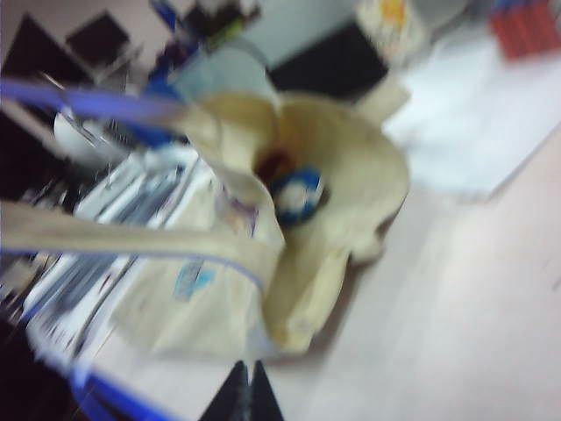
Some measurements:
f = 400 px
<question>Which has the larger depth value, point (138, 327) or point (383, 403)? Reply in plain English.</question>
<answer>Out of point (138, 327) and point (383, 403), the one further from the camera is point (138, 327).</answer>
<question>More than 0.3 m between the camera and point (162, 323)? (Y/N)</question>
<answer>Y</answer>
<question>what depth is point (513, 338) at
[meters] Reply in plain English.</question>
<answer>Point (513, 338) is at a depth of 0.205 m.</answer>
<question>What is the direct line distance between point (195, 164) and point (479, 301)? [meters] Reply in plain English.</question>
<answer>The straight-line distance between point (195, 164) and point (479, 301) is 0.638 m.</answer>
